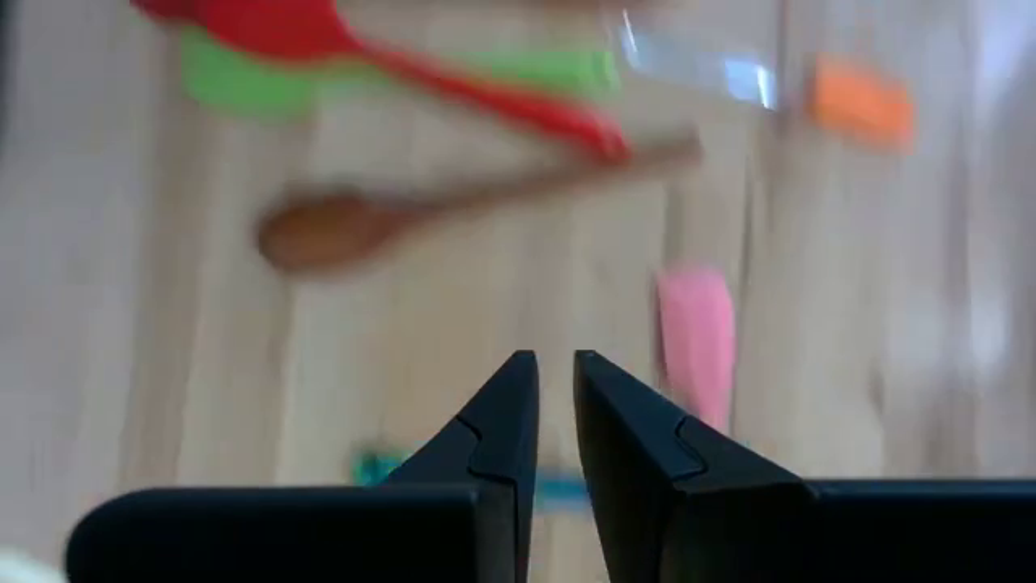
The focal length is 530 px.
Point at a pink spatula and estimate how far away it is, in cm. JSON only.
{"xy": [696, 348], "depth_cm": 26.7}
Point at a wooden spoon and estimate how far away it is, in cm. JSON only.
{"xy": [340, 230], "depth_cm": 24.4}
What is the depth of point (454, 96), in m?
0.26
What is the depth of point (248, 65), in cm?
25.0
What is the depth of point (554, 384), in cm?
26.2
